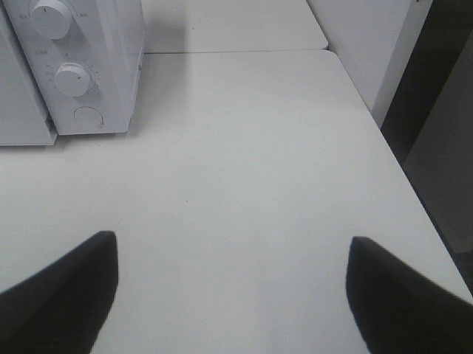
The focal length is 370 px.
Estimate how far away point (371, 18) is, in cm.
56.0
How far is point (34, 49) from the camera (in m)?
0.414
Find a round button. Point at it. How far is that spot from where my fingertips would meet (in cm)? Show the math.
Where the fingertips would meet: pixel (237, 258), depth ≈ 12.0 cm
Round button: pixel (72, 80), depth ≈ 43.0 cm
Ahead = object depth - fingertip depth = 43.0 - 12.0 = 31.0 cm
Right of the fingertips ≈ -19.0 cm
Down from the fingertips ≈ -12.6 cm
Distance = √(ahead² + right² + down²) = √(31.0² + (-19.0)² + (-12.6)²) = 38.5 cm
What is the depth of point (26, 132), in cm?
49.5
